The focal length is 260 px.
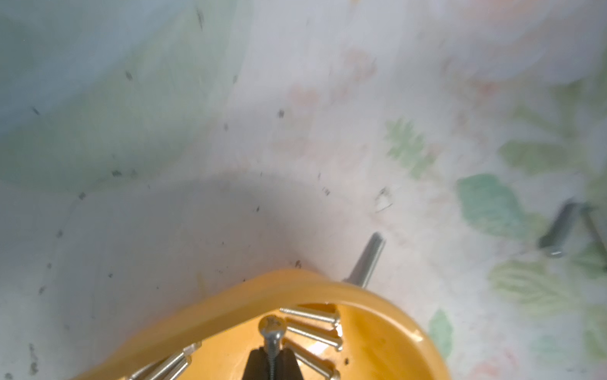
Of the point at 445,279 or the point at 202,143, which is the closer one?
the point at 202,143

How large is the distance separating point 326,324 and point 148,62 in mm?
155

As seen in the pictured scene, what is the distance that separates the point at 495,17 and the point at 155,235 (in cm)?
21.5

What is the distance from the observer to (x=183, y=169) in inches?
5.06

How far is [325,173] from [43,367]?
17.9cm

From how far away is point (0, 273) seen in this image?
111mm

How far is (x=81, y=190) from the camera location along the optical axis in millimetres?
118

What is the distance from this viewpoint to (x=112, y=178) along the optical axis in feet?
0.398

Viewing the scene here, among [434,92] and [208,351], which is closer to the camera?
[208,351]

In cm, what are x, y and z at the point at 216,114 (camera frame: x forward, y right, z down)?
(13.2, -4.6, -3.6)

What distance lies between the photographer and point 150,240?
0.125 meters

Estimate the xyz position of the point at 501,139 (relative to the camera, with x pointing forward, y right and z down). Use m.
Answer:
(0.165, 0.111, -0.026)

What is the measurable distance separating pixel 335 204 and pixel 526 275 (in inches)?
4.87

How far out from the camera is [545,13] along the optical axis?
0.168m

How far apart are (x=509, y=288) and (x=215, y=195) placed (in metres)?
0.180

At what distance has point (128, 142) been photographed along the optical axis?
0.123 metres

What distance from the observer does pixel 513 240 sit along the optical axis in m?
0.168

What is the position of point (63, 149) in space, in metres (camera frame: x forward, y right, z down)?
(0.116, -0.121, -0.019)

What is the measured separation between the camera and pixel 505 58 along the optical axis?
0.164m

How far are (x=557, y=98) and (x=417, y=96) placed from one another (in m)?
0.083
